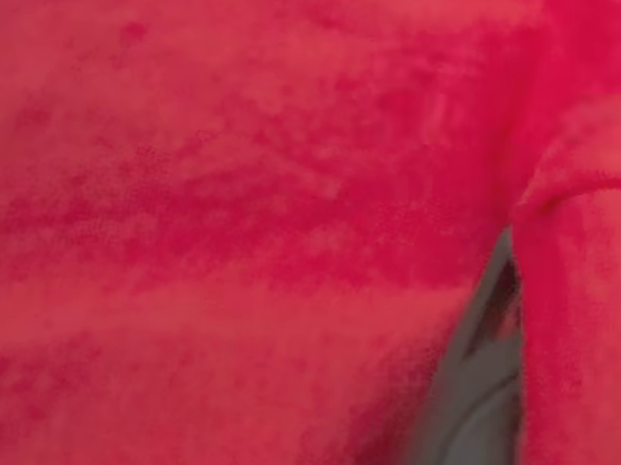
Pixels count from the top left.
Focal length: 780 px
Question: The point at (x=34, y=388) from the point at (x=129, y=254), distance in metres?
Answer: Best guess: 0.018 meters.

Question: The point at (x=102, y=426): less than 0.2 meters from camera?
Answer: Yes

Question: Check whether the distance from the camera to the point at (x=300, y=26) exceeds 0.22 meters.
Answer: No

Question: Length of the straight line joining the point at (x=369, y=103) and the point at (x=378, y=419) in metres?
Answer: Roughly 0.041 meters.

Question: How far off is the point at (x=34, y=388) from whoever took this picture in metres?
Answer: 0.098 meters.

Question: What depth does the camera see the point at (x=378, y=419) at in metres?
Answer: Around 0.086 meters.

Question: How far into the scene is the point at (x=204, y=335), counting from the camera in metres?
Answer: It's roughly 0.096 meters from the lens.

